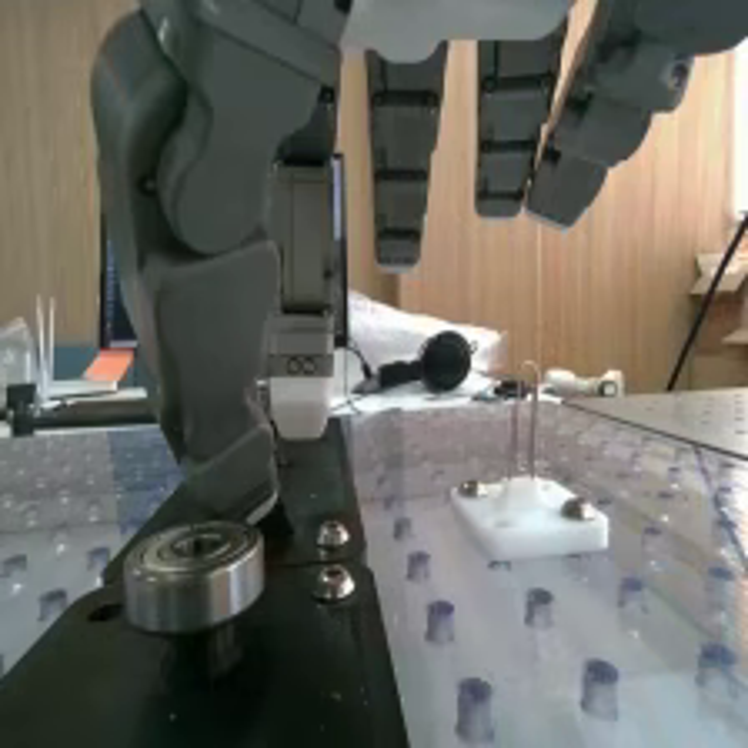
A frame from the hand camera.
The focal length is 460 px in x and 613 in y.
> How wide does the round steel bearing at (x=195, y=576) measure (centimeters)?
2.3 cm
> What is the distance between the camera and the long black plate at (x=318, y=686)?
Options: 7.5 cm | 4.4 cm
7.5 cm
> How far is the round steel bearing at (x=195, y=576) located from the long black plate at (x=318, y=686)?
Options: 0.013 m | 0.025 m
0.025 m
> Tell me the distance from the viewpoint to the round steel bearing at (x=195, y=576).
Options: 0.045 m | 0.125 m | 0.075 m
0.075 m
